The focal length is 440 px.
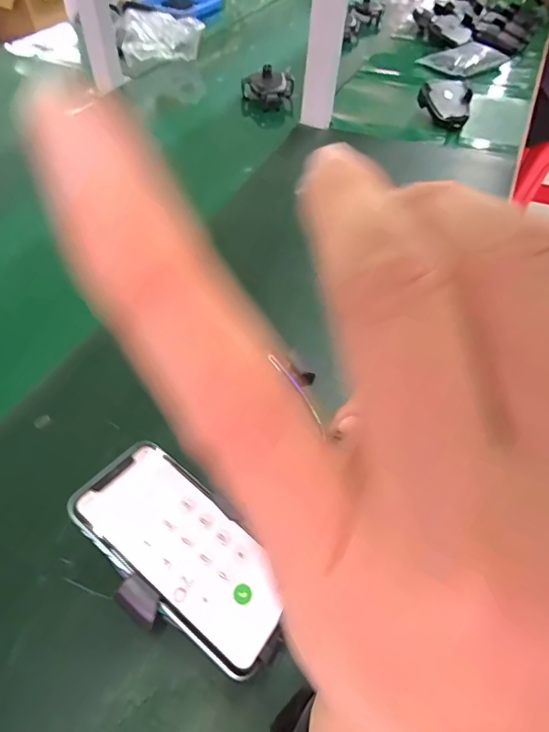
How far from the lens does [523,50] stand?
99.7 centimetres

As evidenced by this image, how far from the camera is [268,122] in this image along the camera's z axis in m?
0.81

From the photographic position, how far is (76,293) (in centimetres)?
68.9

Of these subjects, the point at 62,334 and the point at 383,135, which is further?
the point at 383,135

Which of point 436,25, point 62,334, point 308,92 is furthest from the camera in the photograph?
point 436,25

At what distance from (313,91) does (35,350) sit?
603 mm

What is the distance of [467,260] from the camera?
116 mm

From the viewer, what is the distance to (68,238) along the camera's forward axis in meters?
0.69

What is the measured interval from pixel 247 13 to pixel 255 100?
23.64 inches

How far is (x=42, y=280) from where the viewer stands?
0.65 meters

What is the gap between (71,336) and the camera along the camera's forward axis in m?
0.68

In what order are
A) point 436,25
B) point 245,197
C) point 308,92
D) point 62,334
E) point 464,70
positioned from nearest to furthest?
point 245,197 → point 62,334 → point 308,92 → point 464,70 → point 436,25

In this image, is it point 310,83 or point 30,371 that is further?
point 310,83

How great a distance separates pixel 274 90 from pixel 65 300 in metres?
0.51

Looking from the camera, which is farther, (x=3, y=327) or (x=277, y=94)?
(x=277, y=94)

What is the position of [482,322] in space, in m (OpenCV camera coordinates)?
(0.053, -0.011, 0.119)

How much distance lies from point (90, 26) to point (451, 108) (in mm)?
627

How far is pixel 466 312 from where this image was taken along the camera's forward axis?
120 mm

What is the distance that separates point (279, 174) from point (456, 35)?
0.68 m

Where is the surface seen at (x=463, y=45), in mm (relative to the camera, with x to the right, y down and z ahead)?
(373, -639, 962)

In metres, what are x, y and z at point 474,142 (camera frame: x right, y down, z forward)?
(0.304, -0.340, 0.729)

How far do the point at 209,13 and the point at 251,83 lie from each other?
0.55m

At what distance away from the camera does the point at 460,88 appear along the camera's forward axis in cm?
78.1
